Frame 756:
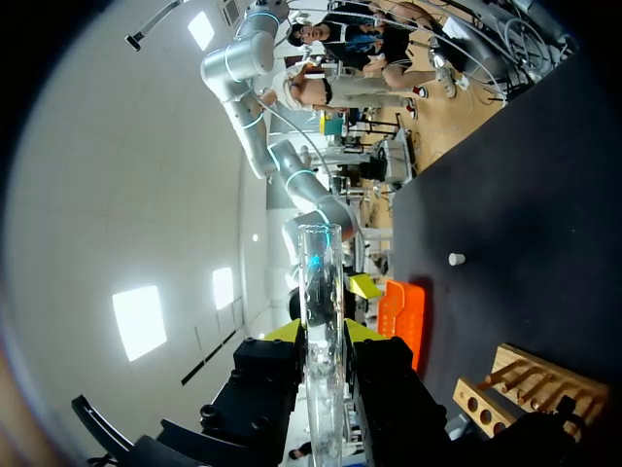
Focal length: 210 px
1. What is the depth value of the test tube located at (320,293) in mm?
96 mm
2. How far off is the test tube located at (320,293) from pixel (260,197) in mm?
5202 mm
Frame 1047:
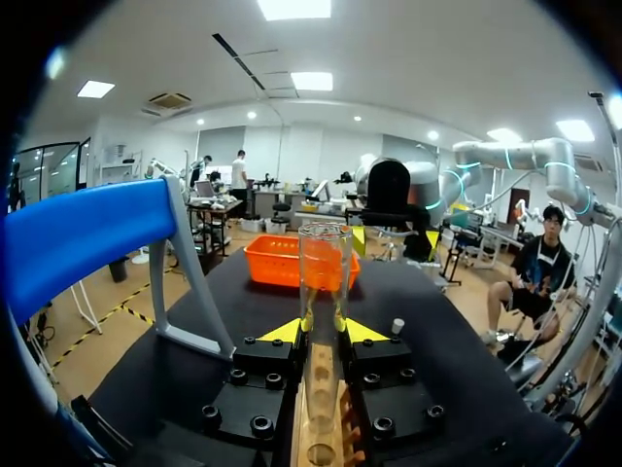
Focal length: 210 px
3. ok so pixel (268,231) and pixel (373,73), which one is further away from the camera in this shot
pixel (268,231)
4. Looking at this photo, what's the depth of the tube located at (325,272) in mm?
82 mm
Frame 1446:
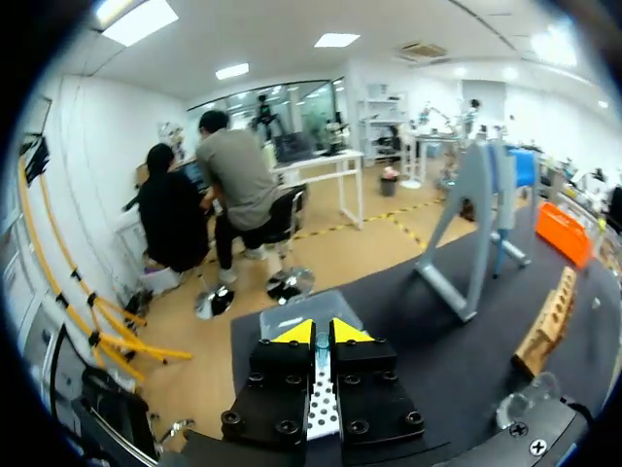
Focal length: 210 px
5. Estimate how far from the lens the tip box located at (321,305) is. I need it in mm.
326 mm
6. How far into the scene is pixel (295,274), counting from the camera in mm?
1543 mm
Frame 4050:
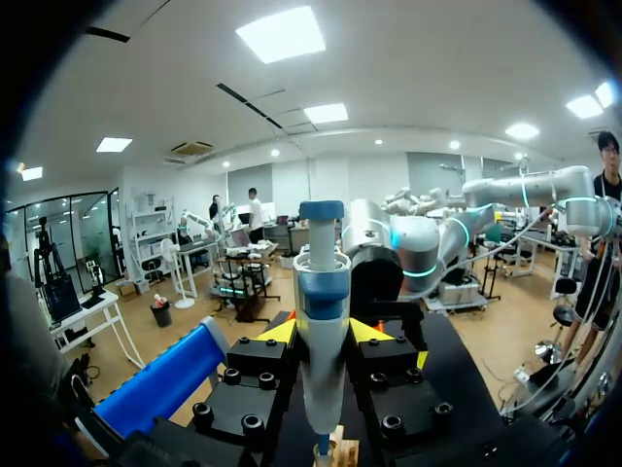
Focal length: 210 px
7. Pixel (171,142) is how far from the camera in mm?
2536 mm
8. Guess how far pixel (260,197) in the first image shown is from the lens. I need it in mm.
4930 mm
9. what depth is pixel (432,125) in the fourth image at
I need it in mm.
2932 mm
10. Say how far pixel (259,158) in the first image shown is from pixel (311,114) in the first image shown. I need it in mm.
5906 mm
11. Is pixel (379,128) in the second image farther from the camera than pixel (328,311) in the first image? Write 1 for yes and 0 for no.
1
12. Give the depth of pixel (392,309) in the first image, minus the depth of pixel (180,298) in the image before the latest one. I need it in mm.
-882 mm
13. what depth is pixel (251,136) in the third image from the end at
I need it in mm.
4816 mm
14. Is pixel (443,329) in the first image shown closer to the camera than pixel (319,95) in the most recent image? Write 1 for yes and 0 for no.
1
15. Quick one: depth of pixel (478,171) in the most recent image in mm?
4330 mm
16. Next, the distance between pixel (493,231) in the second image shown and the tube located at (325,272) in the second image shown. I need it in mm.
3962 mm
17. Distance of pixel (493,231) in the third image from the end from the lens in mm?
2674 mm
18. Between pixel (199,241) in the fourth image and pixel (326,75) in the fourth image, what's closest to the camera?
pixel (326,75) in the fourth image
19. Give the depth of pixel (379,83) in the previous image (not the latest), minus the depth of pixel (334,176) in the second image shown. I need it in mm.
-1595 mm
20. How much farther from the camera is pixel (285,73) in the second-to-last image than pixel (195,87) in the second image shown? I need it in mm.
1786 mm
